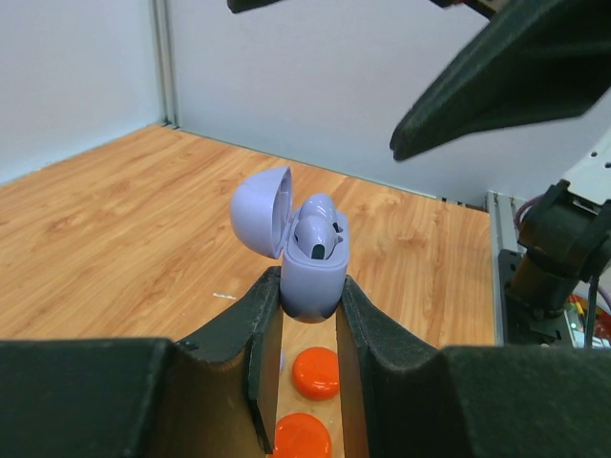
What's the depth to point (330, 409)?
321mm

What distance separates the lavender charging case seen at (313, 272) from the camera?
106mm

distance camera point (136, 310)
387mm

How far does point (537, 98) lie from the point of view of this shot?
118mm

